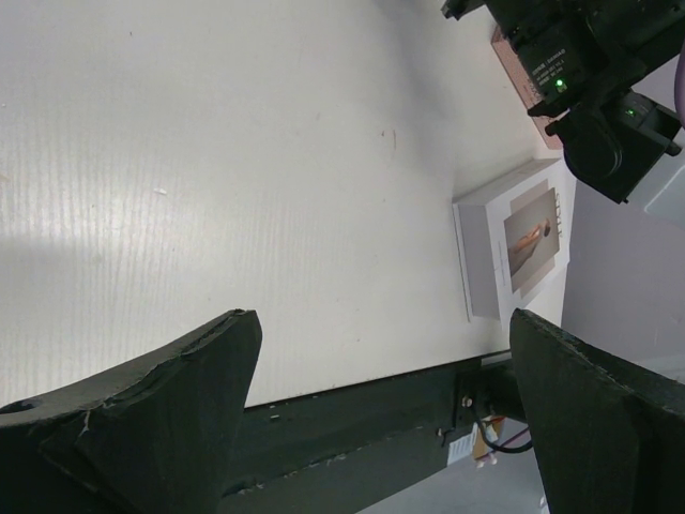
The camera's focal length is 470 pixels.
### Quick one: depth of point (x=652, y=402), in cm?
about 6.8 centimetres

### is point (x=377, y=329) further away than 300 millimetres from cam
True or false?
true

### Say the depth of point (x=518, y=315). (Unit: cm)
about 13.4 centimetres

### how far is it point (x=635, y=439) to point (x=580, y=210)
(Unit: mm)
about 845 millimetres

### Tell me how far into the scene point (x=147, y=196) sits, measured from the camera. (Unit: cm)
about 29.2 centimetres

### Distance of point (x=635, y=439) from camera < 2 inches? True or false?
false

